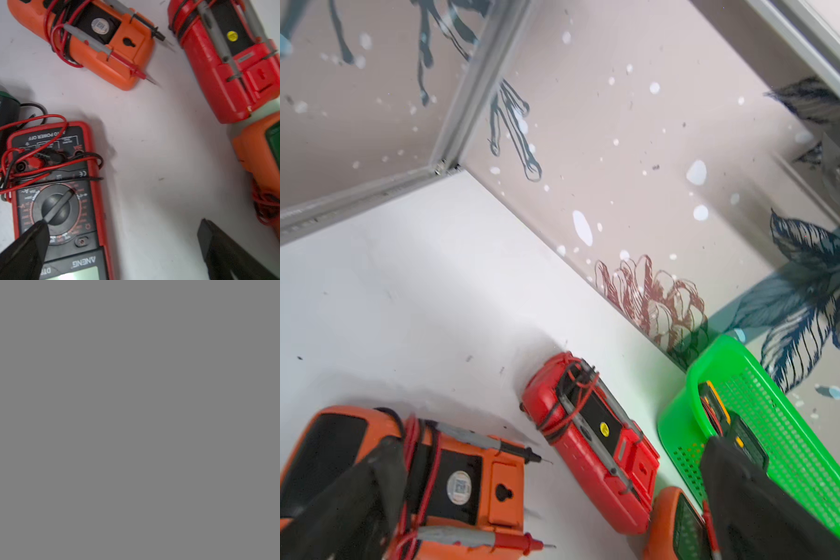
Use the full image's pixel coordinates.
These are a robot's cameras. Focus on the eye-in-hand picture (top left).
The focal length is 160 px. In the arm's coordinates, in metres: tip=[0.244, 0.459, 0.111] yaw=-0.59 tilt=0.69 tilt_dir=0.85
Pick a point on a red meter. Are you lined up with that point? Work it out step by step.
Red meter: at (236, 72)
Spot straight below the gripper: (114, 202)
Error right in the picture: about 0.129 m
Error up in the picture: about 0.134 m
Picture right, in the arm's axes = (cos(yaw), sin(yaw)) = (cos(-0.59), sin(-0.59)) = (0.831, -0.556)
Picture up, in the arm's axes = (-sin(yaw), cos(yaw)) = (0.556, 0.831)
Move = error right * picture right + error up * picture up = 0.129 * (0.831, -0.556) + 0.134 * (0.556, 0.831) = (0.182, 0.040) m
Goal = tip + move = (0.244, 0.459) + (0.182, 0.040) = (0.426, 0.499) m
Length of the move = sqrt(0.182^2 + 0.040^2) = 0.186 m
Lined up (within 0.02 m)? 0.186 >= 0.02, so no
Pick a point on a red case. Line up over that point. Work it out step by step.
Red case: at (62, 194)
Spot straight below the gripper: (114, 202)
Error right in the picture: about -0.052 m
Error up in the picture: about 0.012 m
Picture right, in the arm's axes = (cos(yaw), sin(yaw)) = (cos(-0.59), sin(-0.59)) = (0.831, -0.556)
Picture up, in the arm's axes = (-sin(yaw), cos(yaw)) = (0.556, 0.831)
Move = error right * picture right + error up * picture up = -0.052 * (0.831, -0.556) + 0.012 * (0.556, 0.831) = (-0.037, 0.039) m
Goal = tip + move = (0.244, 0.459) + (-0.037, 0.039) = (0.207, 0.498) m
Length of the move = sqrt((-0.037)^2 + 0.039^2) = 0.054 m
Lined up already (within 0.02 m)? 0.054 >= 0.02, so no
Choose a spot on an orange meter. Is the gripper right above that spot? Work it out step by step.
Orange meter: at (261, 155)
Spot straight below the gripper: (114, 202)
Error right in the picture: about 0.154 m
Error up in the picture: about 0.051 m
Picture right, in the arm's axes = (cos(yaw), sin(yaw)) = (cos(-0.59), sin(-0.59)) = (0.831, -0.556)
Picture up, in the arm's axes = (-sin(yaw), cos(yaw)) = (0.556, 0.831)
Move = error right * picture right + error up * picture up = 0.154 * (0.831, -0.556) + 0.051 * (0.556, 0.831) = (0.156, -0.043) m
Goal = tip + move = (0.244, 0.459) + (0.156, -0.043) = (0.400, 0.416) m
Length of the move = sqrt(0.156^2 + (-0.043)^2) = 0.162 m
Lined up (within 0.02 m)? 0.162 >= 0.02, so no
